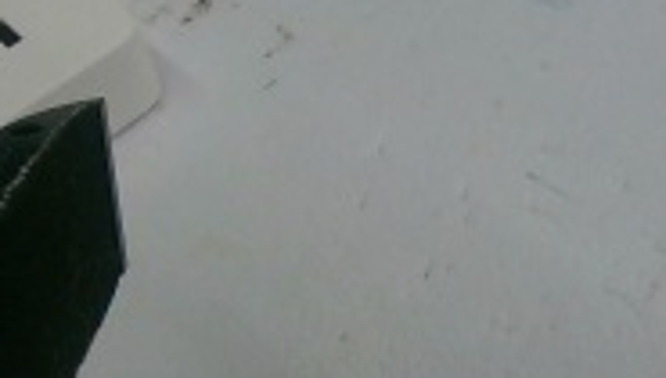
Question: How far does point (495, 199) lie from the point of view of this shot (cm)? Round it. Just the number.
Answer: 22

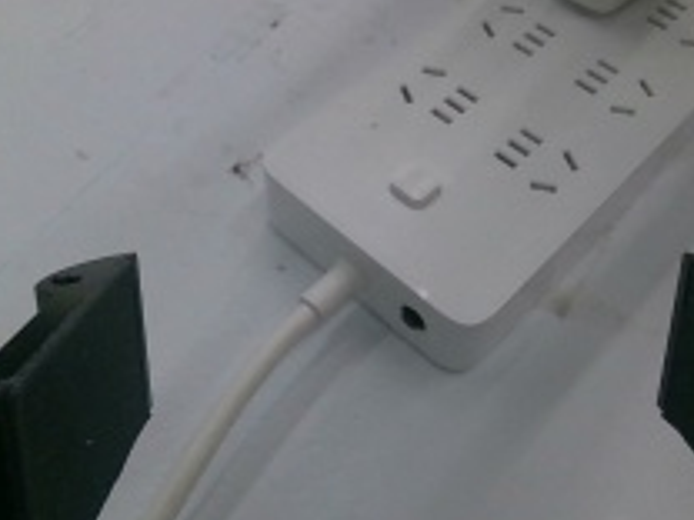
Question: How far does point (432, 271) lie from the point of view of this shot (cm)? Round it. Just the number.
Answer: 20

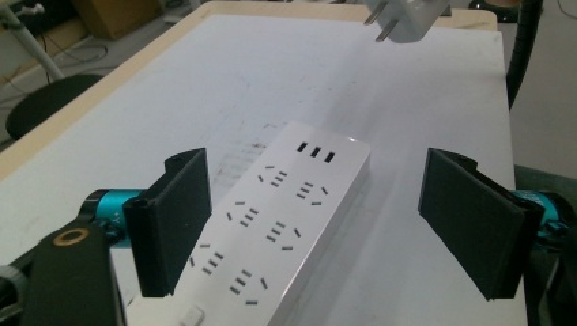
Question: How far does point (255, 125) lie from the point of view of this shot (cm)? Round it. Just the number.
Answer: 35

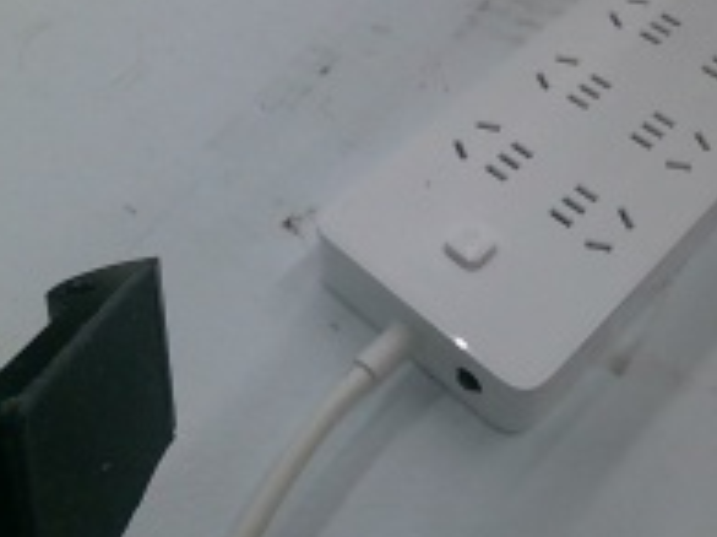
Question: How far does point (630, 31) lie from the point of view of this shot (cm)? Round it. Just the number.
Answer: 28

